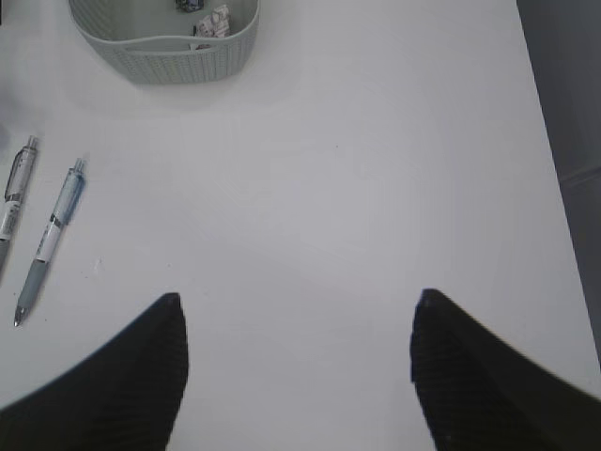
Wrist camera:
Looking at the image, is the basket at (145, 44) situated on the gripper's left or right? left
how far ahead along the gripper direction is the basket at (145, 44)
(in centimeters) 28.1
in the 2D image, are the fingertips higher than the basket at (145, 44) no
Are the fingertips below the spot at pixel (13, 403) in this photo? no
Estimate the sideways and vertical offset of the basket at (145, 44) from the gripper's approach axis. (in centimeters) left by 11.3 and up by 4.0
